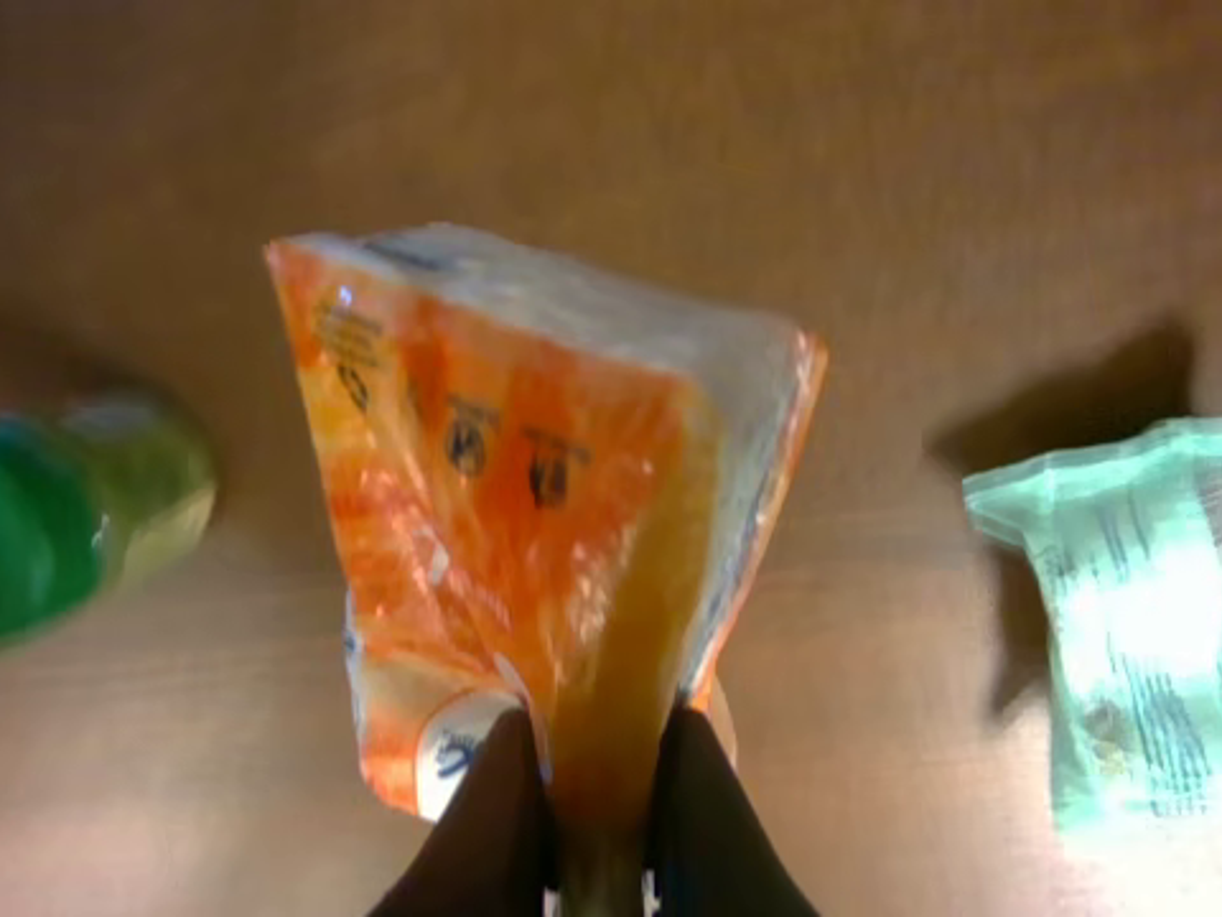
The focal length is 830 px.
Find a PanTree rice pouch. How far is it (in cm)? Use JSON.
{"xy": [1151, 520], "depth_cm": 23.5}
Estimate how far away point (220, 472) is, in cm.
31.5
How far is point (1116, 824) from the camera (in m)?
0.26
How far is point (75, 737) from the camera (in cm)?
36.6
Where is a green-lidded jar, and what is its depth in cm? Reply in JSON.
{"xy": [26, 510], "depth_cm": 23.9}
